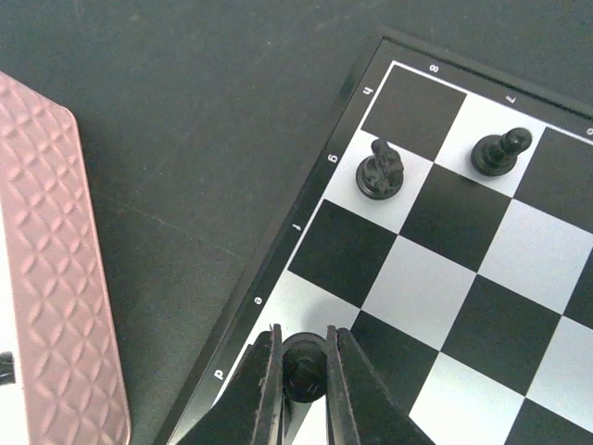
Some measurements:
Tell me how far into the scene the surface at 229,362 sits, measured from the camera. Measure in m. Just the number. 0.139
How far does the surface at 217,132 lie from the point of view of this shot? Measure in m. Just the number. 0.170
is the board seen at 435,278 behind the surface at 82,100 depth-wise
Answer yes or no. No.
